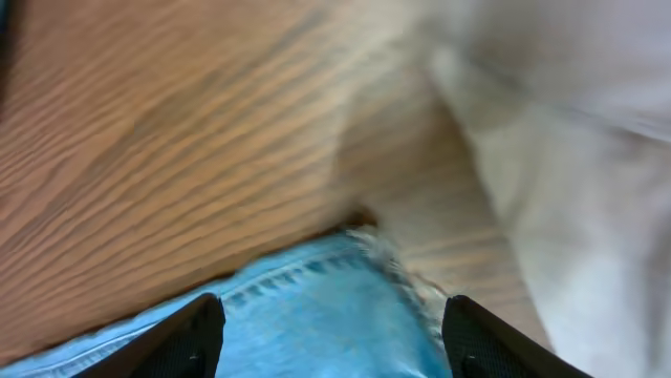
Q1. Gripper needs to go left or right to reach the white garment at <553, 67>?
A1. right

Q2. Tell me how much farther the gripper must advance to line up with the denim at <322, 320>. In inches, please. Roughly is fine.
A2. around 3 inches

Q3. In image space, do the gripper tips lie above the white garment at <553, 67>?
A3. no

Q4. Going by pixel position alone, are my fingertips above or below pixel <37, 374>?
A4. above

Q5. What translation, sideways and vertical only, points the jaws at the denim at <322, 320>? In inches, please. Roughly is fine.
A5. left 0 inches; down 3 inches

